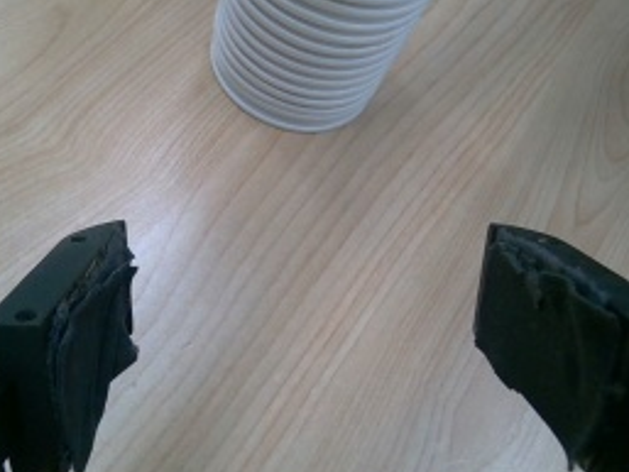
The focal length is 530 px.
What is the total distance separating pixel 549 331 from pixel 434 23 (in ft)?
0.75

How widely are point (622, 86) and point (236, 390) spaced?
9.94 inches

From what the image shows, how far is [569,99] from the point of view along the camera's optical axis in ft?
0.90

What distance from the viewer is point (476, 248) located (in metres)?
0.22

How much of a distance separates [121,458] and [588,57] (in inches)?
11.45

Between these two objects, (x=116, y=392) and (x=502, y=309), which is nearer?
(x=502, y=309)

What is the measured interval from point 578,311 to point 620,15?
1.025 feet

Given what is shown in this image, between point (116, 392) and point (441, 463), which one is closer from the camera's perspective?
point (116, 392)

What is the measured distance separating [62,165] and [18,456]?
0.443 ft

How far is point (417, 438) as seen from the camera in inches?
6.96

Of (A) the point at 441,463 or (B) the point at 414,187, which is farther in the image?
(B) the point at 414,187

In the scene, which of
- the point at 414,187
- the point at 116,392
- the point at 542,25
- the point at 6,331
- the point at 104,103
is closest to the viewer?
the point at 6,331

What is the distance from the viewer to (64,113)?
18.9 centimetres

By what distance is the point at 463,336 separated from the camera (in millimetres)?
199

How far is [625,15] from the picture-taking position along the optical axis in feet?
1.05

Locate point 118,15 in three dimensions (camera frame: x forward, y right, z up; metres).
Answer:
(0.216, -0.082, 0.092)

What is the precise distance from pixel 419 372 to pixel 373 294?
1.22 inches

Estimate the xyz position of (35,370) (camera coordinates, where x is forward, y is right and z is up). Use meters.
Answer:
(0.063, -0.035, -0.017)

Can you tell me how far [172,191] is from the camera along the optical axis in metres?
0.19

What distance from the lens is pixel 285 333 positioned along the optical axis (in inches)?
7.02

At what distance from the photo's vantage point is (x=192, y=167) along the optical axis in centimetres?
19.5

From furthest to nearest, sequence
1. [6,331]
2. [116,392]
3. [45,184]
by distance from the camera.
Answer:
[45,184], [116,392], [6,331]

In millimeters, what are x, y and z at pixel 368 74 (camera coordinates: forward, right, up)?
(198, 19, 58)
